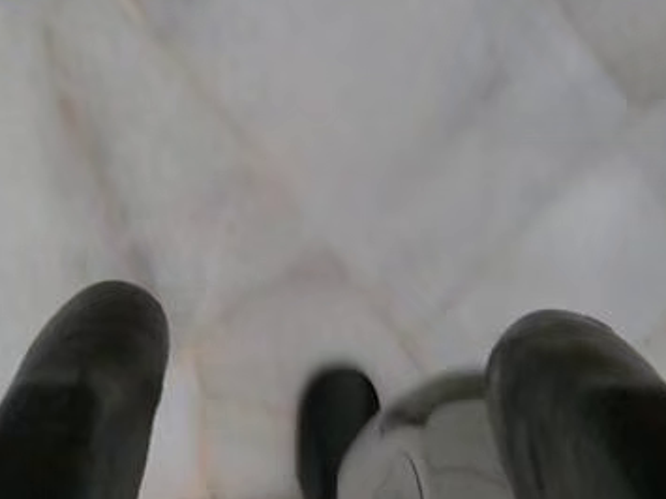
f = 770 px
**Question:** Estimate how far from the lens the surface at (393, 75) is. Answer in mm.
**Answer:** Close to 666 mm.

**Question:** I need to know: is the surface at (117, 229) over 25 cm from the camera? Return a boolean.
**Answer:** true

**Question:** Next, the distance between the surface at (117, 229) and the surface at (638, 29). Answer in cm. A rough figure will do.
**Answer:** Just about 48 cm.

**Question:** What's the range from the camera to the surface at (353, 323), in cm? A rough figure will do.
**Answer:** I'd estimate 64 cm.

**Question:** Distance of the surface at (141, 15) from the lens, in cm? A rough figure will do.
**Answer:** It's about 64 cm away.

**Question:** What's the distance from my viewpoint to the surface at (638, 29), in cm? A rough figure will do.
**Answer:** About 70 cm.

